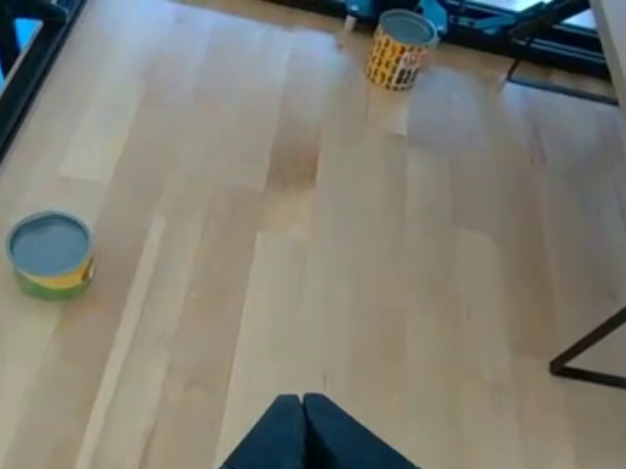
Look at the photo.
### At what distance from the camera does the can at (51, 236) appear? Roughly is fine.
45 cm

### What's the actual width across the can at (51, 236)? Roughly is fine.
6 cm

